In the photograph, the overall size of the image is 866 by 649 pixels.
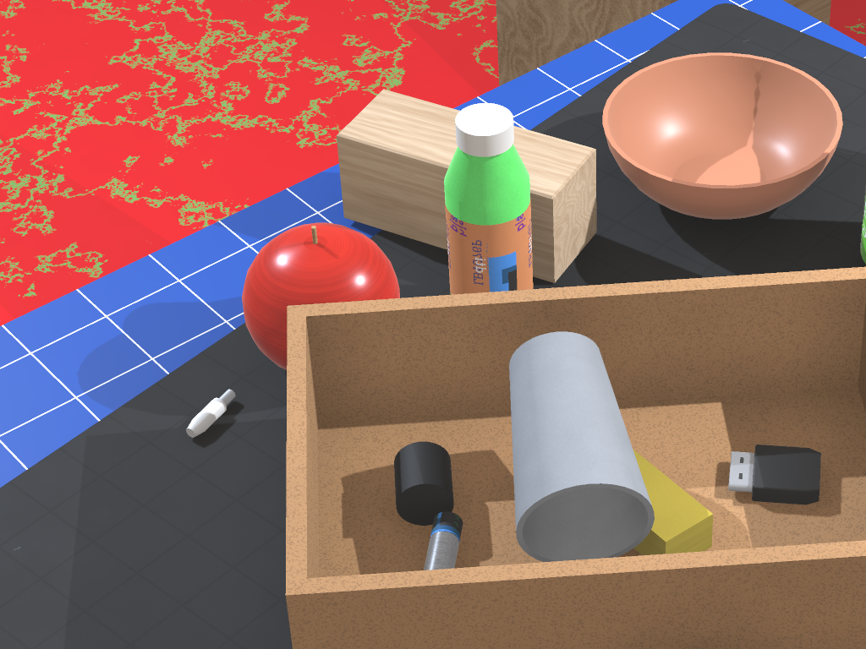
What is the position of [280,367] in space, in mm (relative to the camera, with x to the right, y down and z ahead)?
(-80, 23, 1202)

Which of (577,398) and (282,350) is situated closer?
(577,398)

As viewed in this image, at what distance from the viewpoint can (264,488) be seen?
3.781 ft

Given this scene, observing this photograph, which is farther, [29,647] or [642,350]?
[642,350]

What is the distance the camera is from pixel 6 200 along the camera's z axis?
2.780 metres

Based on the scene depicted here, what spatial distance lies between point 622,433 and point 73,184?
5.969ft

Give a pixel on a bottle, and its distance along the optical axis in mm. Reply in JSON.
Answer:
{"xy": [487, 205], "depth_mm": 1180}

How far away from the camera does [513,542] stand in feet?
3.643

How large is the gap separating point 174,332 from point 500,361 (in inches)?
7.88

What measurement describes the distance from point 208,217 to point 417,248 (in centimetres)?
146.0

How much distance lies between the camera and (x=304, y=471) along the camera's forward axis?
1.051 metres

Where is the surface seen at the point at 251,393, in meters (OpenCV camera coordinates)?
(-0.096, 0.037, 1.209)

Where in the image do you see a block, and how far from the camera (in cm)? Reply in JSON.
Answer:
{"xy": [414, 166], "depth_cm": 126.8}

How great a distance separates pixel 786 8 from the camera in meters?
1.480

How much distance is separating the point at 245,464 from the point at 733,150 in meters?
0.372

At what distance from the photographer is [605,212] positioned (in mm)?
1316

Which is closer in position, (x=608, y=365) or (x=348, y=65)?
(x=608, y=365)

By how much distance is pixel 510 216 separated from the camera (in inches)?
46.78

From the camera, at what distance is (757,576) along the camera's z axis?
99.7cm
